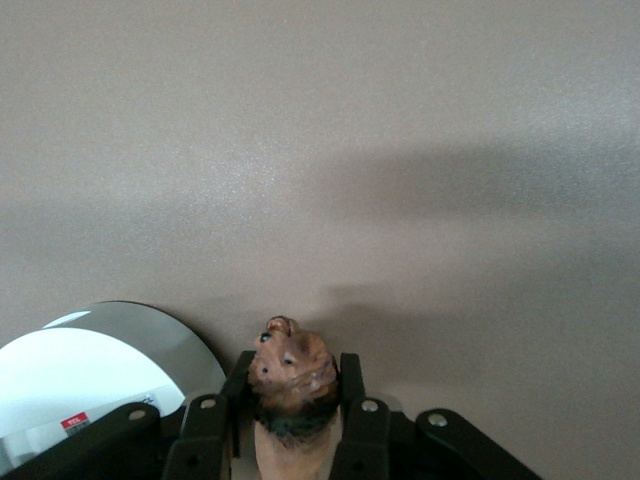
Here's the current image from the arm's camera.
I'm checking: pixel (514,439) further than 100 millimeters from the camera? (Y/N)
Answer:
Y
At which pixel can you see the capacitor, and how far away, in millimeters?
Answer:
I don't see any capacitor in this image.
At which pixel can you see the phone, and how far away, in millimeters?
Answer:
There isn't a phone in this view.
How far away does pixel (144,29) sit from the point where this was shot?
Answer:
Somewhere near 175 millimeters.
